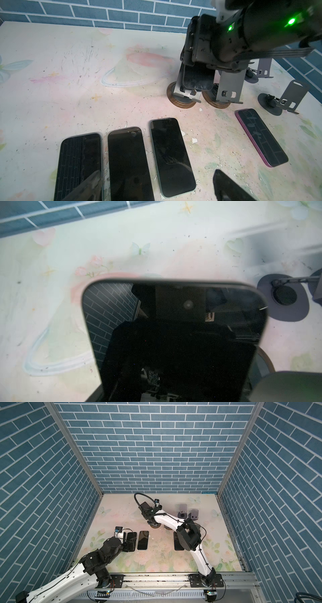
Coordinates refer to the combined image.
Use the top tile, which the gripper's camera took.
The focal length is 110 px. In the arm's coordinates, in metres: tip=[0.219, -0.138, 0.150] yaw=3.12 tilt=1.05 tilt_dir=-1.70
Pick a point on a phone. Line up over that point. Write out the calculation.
Phone: at (198, 80)
Where the gripper would land: (141, 182)
Offset right in the image: about 0.099 m
Offset up in the image: about 0.166 m
Image right, in the arm's axes = (cos(yaw), sin(yaw)) = (cos(3.12), sin(3.12)) = (-1.000, 0.022)
Image up, in the arm's axes = (-sin(yaw), cos(yaw)) = (-0.022, -1.000)
Move = offset right * image right + offset up * image up = 0.099 * (-1.000, 0.022) + 0.166 * (-0.022, -1.000) = (-0.103, -0.164) m
Target = tip + move = (0.219, -0.138) + (-0.103, -0.164) = (0.116, -0.302) m
Distance to move = sqrt((-0.103)^2 + (-0.164)^2) = 0.194 m
Already lined up (within 0.02 m)? 0.194 >= 0.02, so no
